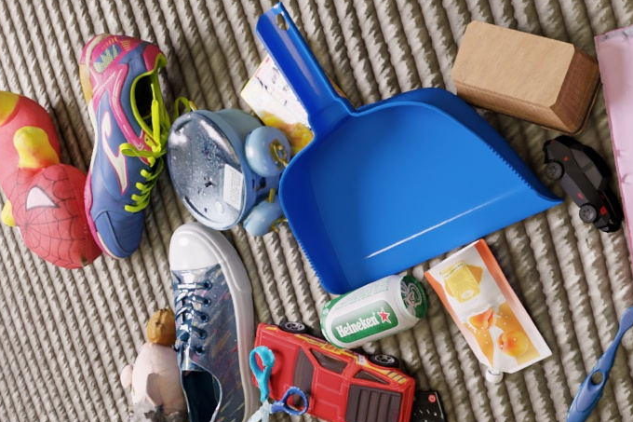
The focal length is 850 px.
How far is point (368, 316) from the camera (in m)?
0.791
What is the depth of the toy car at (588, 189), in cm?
69.0
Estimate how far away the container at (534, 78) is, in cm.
67.9
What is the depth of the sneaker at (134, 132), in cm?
88.2
